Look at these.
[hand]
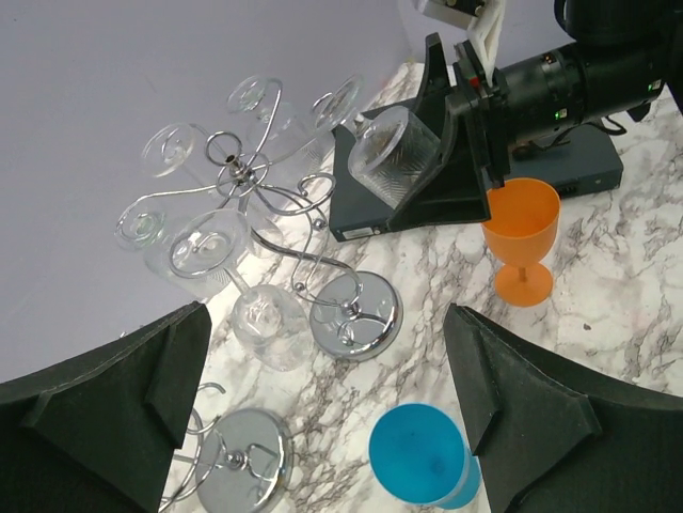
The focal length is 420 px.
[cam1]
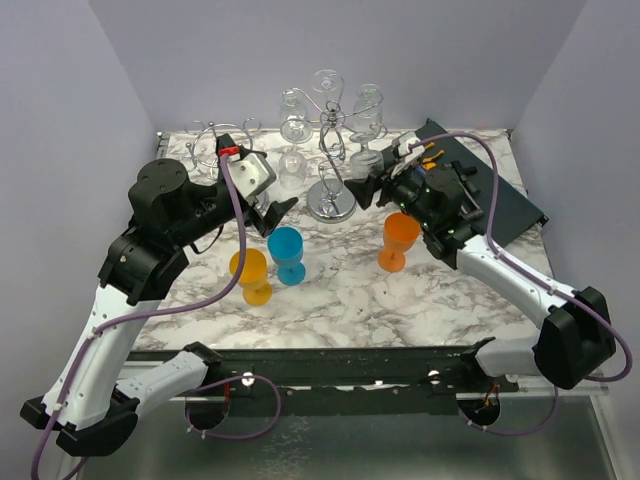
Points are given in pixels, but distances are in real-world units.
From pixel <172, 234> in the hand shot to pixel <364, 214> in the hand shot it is 0.388m.
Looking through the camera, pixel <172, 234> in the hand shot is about 0.358m away.
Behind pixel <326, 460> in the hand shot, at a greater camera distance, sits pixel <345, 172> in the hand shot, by 0.223m.
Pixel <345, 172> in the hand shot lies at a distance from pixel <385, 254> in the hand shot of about 0.184m.
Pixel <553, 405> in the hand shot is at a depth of 0.076m.
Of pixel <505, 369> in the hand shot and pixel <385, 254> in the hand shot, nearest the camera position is pixel <505, 369> in the hand shot.
